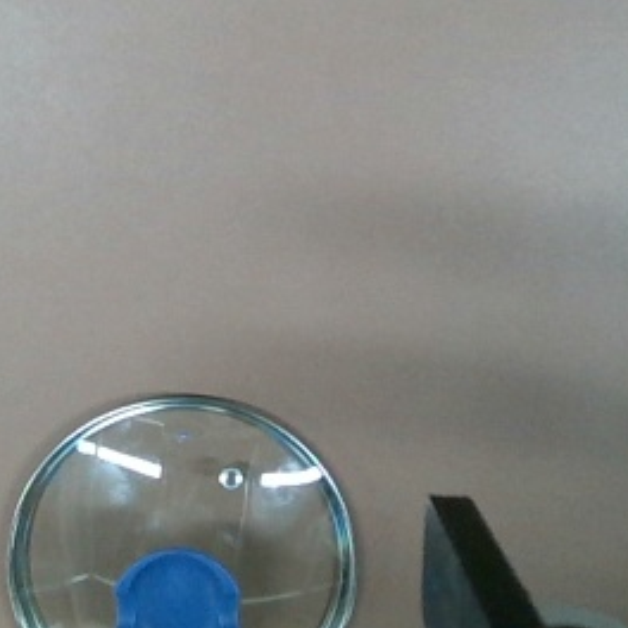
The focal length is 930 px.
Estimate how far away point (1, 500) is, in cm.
45.9
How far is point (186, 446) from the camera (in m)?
0.456
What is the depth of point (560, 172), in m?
0.448
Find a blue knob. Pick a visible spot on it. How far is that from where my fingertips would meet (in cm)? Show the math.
Where the fingertips would meet: pixel (154, 546), depth ≈ 16.4 cm
Blue knob: pixel (174, 598), depth ≈ 40.9 cm
Ahead = object depth - fingertip depth = 40.9 - 16.4 = 24.5 cm
Right of the fingertips ≈ -0.6 cm
Down from the fingertips ≈ 11.6 cm
Distance = √(ahead² + right² + down²) = √(24.5² + (-0.6)² + 11.6²) = 27.1 cm
